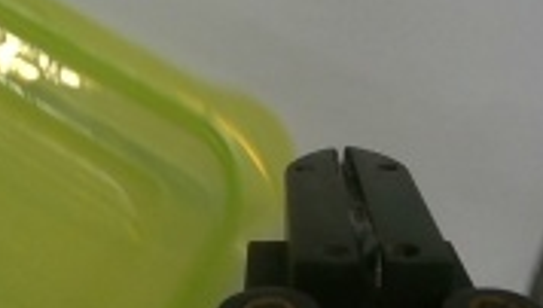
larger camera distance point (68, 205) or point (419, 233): point (68, 205)
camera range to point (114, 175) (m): 0.19
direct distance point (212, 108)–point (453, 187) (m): 0.07
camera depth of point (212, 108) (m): 0.19
